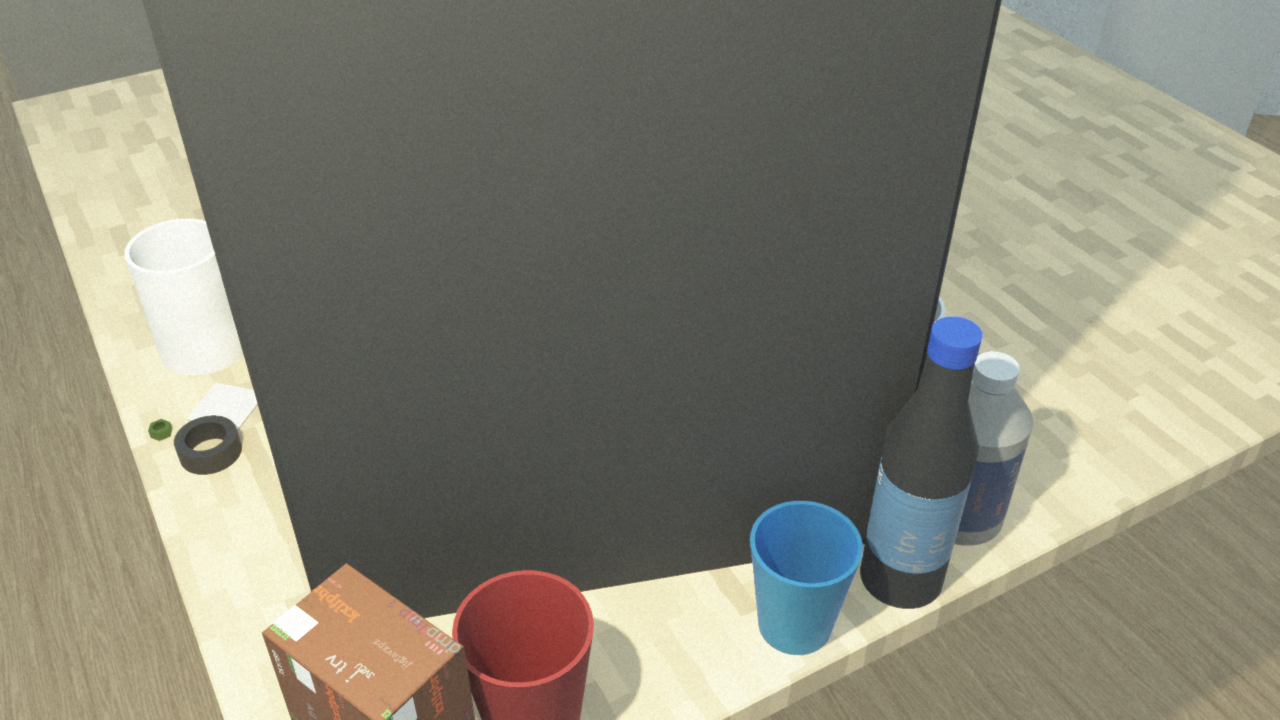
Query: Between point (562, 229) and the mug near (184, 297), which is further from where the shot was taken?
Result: the mug near (184, 297)
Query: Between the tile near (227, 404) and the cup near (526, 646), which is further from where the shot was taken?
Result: the tile
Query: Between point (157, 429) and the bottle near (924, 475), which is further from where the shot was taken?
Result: point (157, 429)
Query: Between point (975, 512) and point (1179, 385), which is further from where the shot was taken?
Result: point (1179, 385)
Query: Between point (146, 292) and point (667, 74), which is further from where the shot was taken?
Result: point (146, 292)
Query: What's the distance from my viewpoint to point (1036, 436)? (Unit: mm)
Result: 979 millimeters
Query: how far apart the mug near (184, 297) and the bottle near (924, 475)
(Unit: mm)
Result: 612 millimeters
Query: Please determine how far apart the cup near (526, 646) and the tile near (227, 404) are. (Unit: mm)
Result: 390 millimeters
